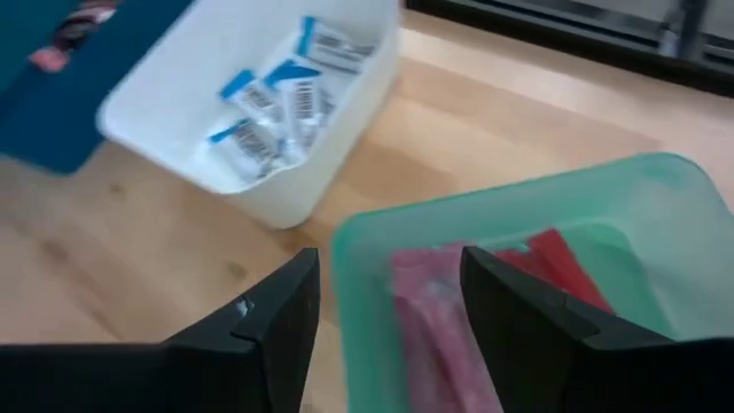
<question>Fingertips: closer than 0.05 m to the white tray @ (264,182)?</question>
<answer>no</answer>
